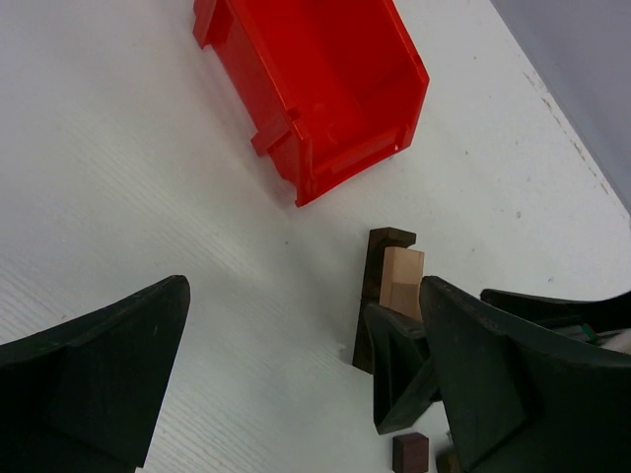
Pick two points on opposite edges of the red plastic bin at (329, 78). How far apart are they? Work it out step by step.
Actual size ≈ 13.0 cm
Edges: (246, 104), (401, 21)
Apparent size = √((401 - 246)² + (104 - 21)²) = 176 px
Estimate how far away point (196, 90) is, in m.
0.288
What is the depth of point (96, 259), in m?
0.251
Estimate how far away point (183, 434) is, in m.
0.267
